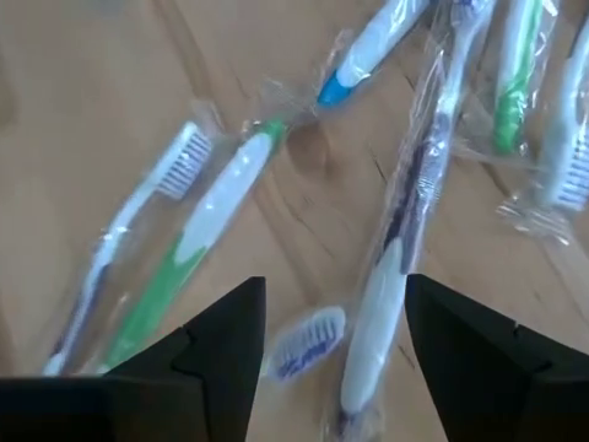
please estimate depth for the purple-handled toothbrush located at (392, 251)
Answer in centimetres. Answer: The depth is 13.7 cm.
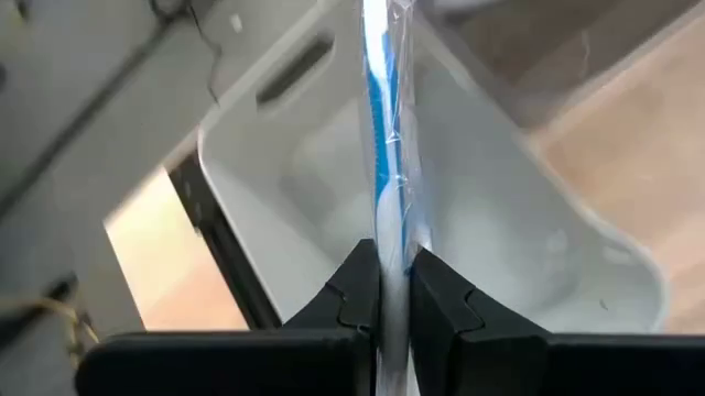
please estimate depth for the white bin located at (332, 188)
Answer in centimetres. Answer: The depth is 25.6 cm.
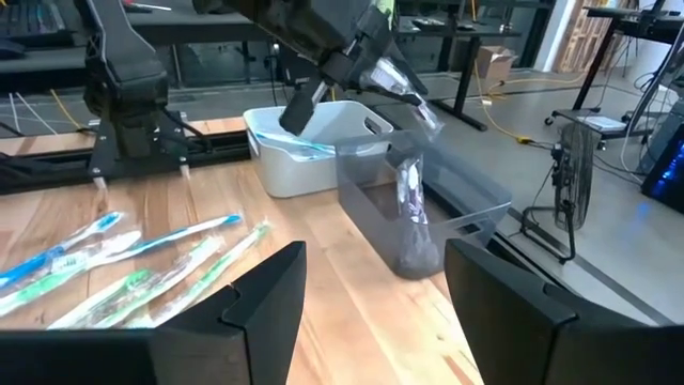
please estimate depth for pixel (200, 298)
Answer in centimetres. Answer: The depth is 32.5 cm.
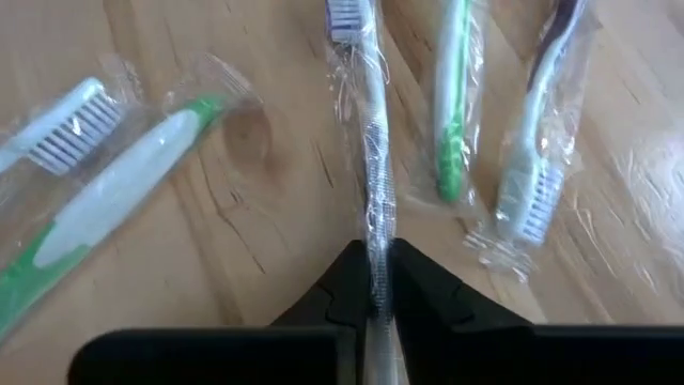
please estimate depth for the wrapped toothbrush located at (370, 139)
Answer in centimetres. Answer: The depth is 11.4 cm.
